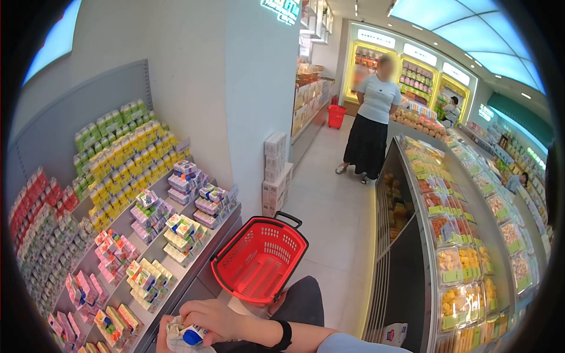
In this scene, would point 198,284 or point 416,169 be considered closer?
point 198,284

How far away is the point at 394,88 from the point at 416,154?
0.882 m

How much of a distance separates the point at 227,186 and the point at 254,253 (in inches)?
20.49

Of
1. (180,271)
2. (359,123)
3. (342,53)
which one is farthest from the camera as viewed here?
(342,53)

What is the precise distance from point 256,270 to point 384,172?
5.584 feet

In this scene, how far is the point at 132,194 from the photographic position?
62.5cm

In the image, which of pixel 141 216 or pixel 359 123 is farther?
pixel 359 123

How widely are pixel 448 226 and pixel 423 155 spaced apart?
88.6 centimetres

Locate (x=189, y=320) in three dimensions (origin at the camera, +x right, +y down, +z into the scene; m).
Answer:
(-0.157, 0.227, 0.207)

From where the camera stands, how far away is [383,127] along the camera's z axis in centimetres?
169.6

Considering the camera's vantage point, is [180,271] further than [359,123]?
No

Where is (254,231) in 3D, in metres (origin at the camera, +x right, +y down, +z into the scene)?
(-0.172, 0.278, 1.046)

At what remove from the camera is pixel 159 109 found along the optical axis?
0.830m

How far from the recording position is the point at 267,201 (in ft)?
4.659

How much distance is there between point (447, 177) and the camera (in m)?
0.942

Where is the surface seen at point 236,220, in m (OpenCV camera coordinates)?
(-0.269, 0.202, 0.987)

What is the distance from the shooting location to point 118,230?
0.587 metres

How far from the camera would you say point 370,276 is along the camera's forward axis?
115.5 centimetres

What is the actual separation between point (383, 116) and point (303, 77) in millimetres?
974

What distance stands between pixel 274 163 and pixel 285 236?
49.2cm

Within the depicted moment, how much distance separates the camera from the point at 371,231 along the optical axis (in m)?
1.520

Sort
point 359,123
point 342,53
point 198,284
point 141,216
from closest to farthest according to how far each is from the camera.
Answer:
point 141,216, point 198,284, point 359,123, point 342,53

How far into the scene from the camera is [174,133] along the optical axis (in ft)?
2.848
